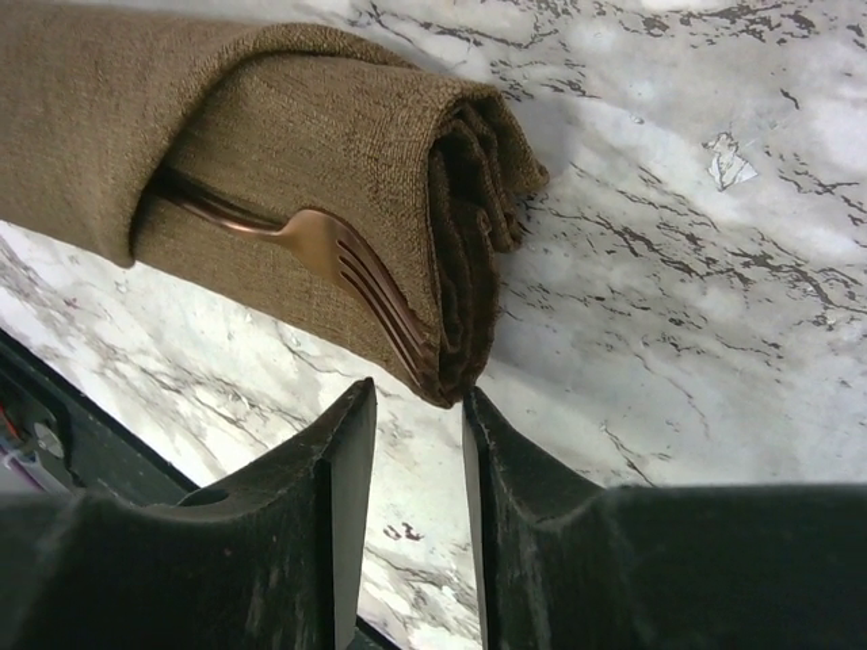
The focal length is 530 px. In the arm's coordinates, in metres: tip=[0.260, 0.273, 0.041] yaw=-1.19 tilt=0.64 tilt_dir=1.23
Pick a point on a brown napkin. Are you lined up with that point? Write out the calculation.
Brown napkin: at (287, 118)
Spot straight below the gripper: (461, 355)
Error right in the image ~ -0.028 m
Error up in the image ~ 0.074 m
Image right, in the arm's axes = (cos(yaw), sin(yaw)) = (cos(-1.19), sin(-1.19)) = (0.372, -0.928)
Image up, in the arm's axes = (-sin(yaw), cos(yaw)) = (0.928, 0.372)
Move = error right * image right + error up * image up = -0.028 * (0.372, -0.928) + 0.074 * (0.928, 0.372) = (0.058, 0.054) m
New position = tip + move = (0.260, 0.273) + (0.058, 0.054) = (0.318, 0.327) m
Distance to move = sqrt(0.058**2 + 0.054**2) = 0.079 m
Lined up (within 0.02 m)? 0.079 >= 0.02, so no
